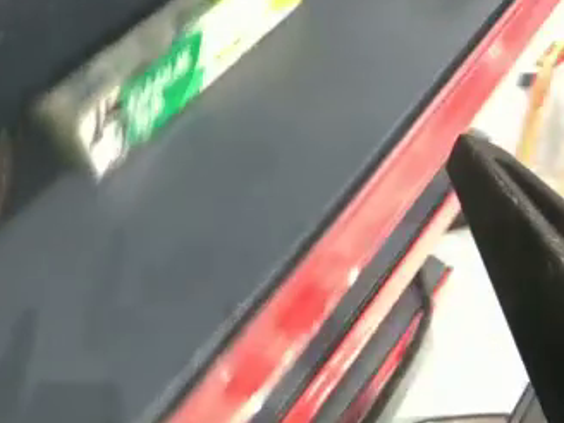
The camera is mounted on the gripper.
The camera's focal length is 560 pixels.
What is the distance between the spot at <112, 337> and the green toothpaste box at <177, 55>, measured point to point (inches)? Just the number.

6.8

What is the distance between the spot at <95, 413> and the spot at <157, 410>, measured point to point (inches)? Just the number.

1.2

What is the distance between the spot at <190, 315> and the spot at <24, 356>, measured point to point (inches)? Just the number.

3.5

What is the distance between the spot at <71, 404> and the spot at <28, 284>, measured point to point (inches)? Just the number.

2.8

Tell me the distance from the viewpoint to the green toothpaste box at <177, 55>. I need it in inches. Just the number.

13.4

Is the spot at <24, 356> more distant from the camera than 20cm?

Yes.

